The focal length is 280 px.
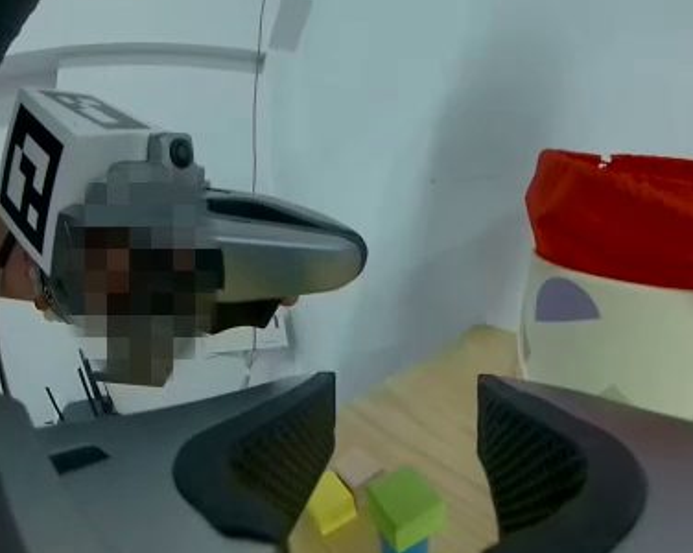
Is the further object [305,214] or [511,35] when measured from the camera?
[511,35]

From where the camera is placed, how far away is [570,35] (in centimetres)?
21.2

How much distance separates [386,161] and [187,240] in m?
0.536

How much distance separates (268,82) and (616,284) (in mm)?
1094

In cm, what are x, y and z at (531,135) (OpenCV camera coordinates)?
(26.1, -19.9, 31.0)

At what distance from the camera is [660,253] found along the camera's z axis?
0.275 ft

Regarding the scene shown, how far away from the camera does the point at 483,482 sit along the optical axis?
205mm

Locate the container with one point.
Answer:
[649,281]

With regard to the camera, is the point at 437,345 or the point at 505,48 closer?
the point at 505,48

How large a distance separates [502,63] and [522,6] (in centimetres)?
10.0

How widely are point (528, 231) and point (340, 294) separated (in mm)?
579

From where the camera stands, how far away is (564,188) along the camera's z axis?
12.3 cm

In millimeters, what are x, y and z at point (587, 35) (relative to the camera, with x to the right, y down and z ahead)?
(302, -309, 195)

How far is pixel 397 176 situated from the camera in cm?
55.4

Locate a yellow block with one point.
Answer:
(332, 504)

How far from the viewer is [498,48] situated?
303 mm

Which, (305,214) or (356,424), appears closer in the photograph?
(305,214)

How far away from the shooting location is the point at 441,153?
45.0 centimetres

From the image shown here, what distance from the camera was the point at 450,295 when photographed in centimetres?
51.5
